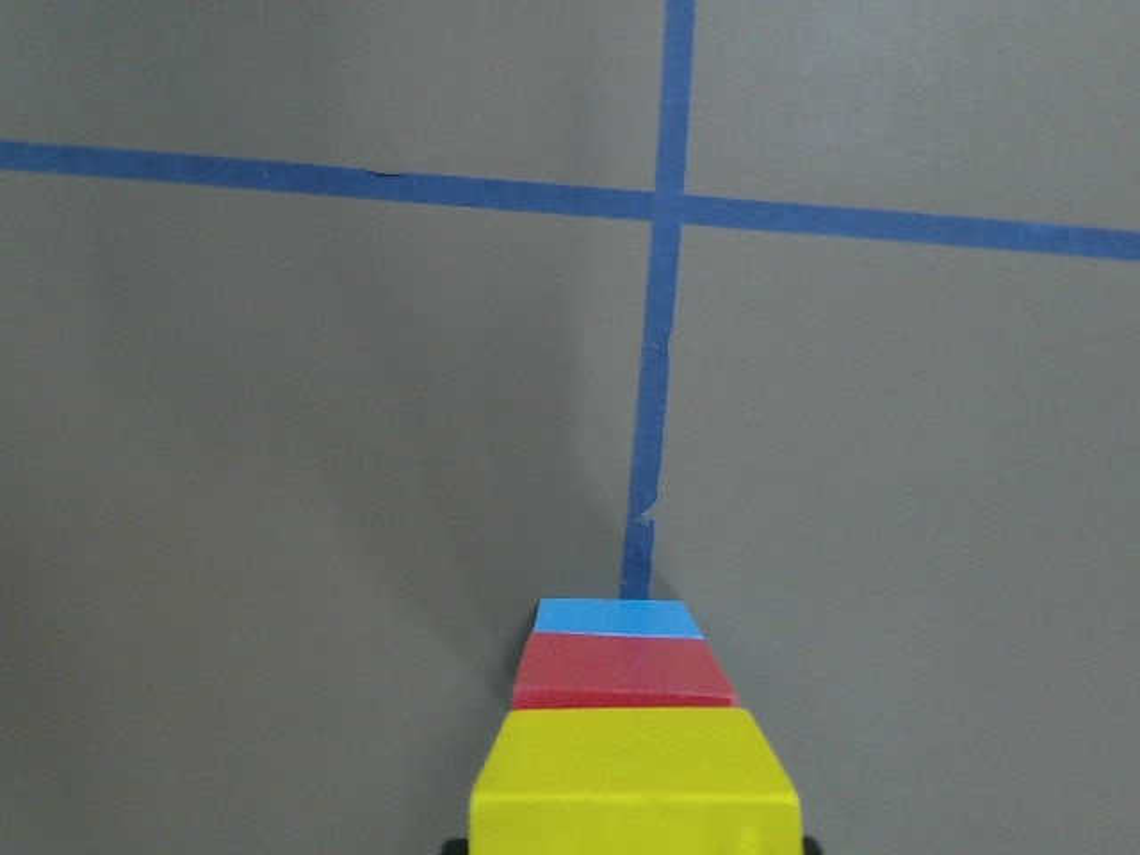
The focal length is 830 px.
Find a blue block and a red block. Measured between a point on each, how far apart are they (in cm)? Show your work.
Blue block: at (647, 618), depth: about 25.0 cm
Red block: at (567, 668), depth: about 20.0 cm
Difference across the image: about 2.4 cm
Depth difference = 25.0 - 20.0 = 5.0 cm
Total distance = sqrt(difference across the image^2 + depth difference^2) = sqrt(2.4^2 + 5.0^2) = 5.5 cm
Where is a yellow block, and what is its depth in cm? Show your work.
Location: (651, 779)
Edges: (478, 781), (789, 781)
Apparent size = 789 - 478 = 311 px
Actual size: about 5.6 cm
Depth = focal length * actual size / apparent size = 830 * 5.6 / 311 = 14.9 cm
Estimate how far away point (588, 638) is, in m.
0.228
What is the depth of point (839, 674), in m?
0.279
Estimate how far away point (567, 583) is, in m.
0.279
